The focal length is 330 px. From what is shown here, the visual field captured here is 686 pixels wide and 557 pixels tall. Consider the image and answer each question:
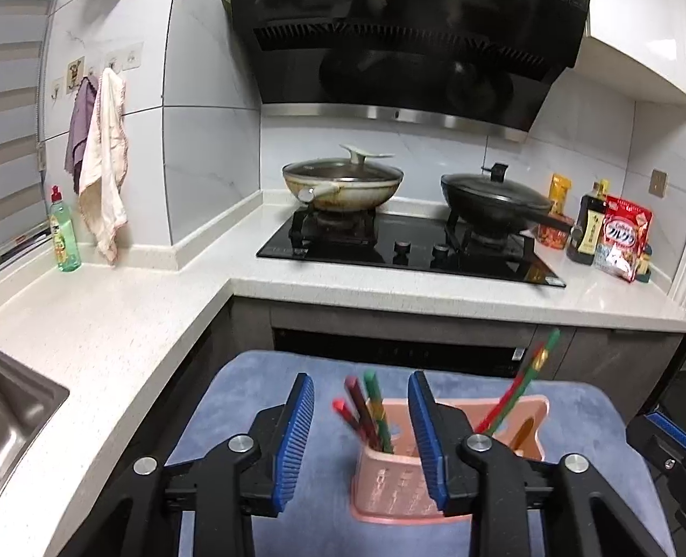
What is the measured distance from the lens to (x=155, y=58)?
47.5cm

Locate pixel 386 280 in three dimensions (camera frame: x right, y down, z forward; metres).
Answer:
(0.089, 0.005, 0.677)

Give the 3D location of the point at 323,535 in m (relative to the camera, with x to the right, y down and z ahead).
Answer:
(-0.024, 0.268, 0.270)

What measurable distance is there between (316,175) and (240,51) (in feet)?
1.613

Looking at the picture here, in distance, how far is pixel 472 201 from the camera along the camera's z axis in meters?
0.758

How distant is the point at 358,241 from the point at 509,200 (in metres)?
0.393

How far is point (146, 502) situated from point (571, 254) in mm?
1145

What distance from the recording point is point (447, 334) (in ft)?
2.212

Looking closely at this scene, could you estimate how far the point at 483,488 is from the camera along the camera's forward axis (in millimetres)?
59

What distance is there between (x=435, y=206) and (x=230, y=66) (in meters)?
0.813

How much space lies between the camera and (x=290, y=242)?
0.819 m

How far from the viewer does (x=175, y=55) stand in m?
0.504

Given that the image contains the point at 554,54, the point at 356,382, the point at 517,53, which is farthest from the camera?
the point at 517,53

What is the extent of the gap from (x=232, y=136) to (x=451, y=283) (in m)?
0.729

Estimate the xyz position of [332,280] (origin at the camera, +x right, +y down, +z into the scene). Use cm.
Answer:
(-2.2, 0.5, 66.5)

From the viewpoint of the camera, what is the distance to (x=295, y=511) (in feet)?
0.968

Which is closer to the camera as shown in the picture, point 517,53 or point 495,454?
point 495,454

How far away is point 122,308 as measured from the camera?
528 mm

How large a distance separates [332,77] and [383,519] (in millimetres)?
1052

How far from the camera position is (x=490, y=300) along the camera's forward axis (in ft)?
2.042

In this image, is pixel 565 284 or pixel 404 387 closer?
pixel 404 387

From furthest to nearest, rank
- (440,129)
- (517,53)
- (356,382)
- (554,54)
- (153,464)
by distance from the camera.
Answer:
1. (440,129)
2. (517,53)
3. (554,54)
4. (356,382)
5. (153,464)
